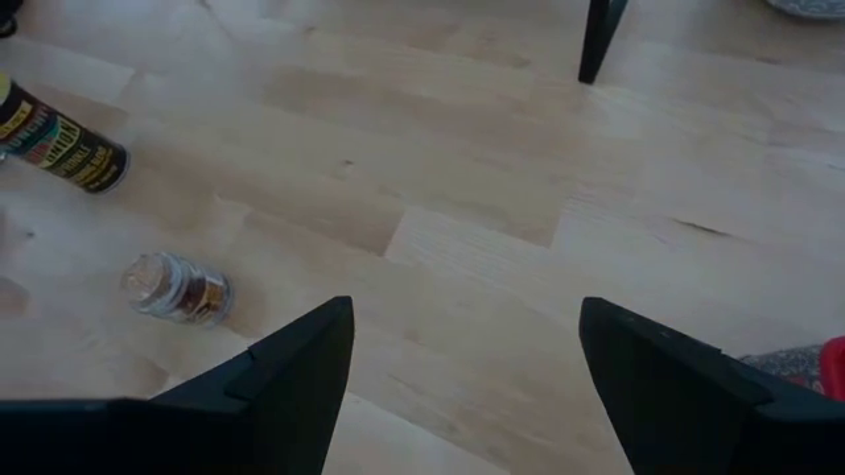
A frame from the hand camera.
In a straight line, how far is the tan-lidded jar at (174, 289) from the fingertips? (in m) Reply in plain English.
Straight-line range from the fingertips to the tan-lidded jar at (174, 289): 0.224 metres.
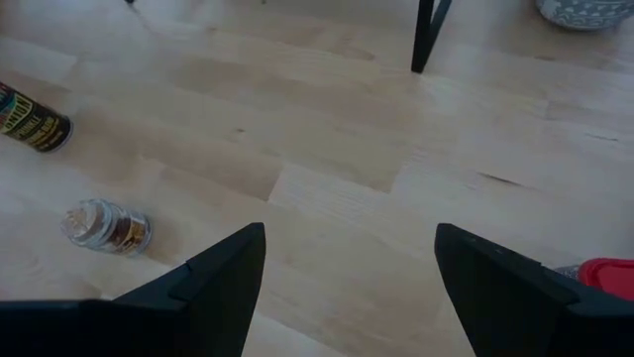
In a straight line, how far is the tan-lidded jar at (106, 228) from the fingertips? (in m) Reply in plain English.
Straight-line range from the fingertips to the tan-lidded jar at (106, 228): 0.234 metres.
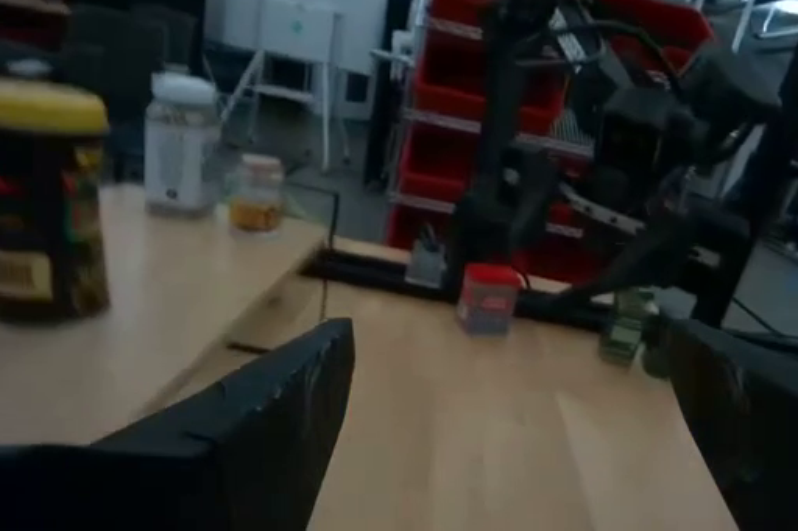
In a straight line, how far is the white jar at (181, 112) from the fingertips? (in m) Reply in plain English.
Straight-line range from the fingertips to the white jar at (181, 112): 0.377 metres.
